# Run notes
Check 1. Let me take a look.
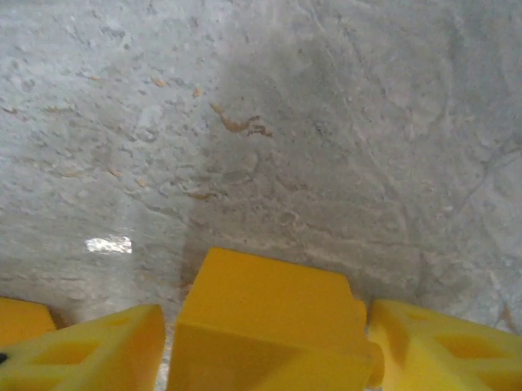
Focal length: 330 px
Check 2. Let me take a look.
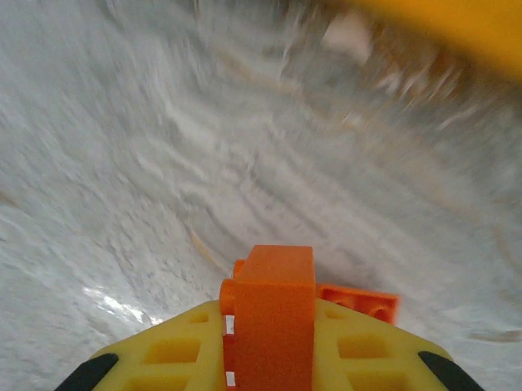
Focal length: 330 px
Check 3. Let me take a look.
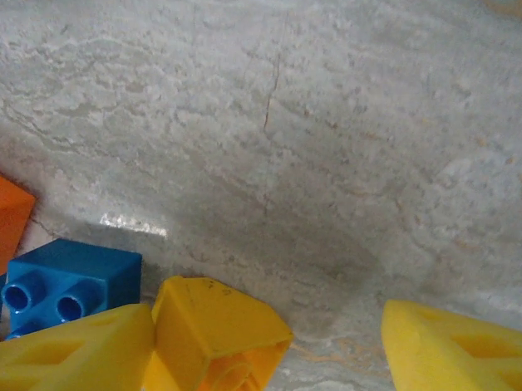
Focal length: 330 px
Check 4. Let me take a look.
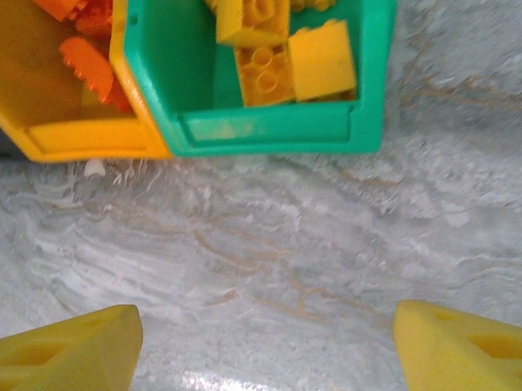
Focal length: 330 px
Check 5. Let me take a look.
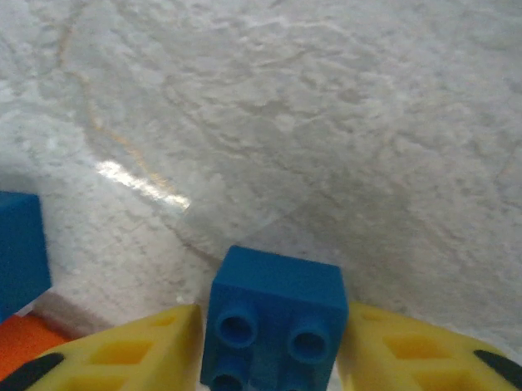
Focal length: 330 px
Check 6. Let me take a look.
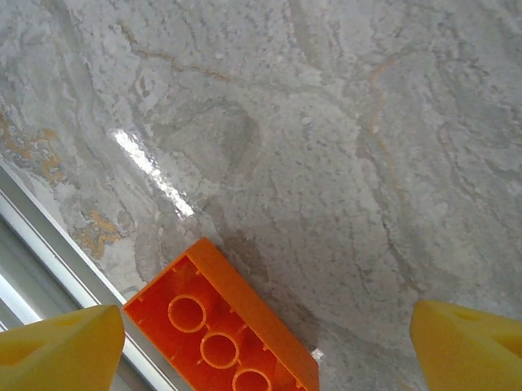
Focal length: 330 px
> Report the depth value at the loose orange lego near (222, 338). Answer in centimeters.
11.2 centimeters.
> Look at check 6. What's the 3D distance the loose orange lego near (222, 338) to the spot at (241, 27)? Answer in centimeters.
10.9 centimeters.
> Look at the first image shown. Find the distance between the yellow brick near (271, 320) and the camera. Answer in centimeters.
6.9 centimeters.
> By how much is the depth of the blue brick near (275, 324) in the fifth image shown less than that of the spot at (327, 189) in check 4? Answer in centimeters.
12.6 centimeters.
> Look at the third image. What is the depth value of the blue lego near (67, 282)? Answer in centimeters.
9.2 centimeters.
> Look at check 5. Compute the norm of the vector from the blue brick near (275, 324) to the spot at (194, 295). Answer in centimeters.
3.4 centimeters.
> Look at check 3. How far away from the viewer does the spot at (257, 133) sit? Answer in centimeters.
9.4 centimeters.
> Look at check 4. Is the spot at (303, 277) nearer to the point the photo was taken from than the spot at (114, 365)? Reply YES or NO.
NO.
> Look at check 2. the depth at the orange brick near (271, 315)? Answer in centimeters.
7.5 centimeters.
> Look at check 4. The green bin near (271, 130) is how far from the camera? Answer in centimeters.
17.2 centimeters.
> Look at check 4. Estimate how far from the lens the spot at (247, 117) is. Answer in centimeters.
17.0 centimeters.
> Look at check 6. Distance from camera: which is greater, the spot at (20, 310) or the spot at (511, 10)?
The spot at (20, 310).
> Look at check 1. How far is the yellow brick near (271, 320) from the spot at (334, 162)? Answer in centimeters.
4.0 centimeters.
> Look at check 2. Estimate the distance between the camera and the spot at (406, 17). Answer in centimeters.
11.2 centimeters.
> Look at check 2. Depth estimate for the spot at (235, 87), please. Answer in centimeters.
14.0 centimeters.
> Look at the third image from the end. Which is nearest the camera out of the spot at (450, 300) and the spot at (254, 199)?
The spot at (450, 300).
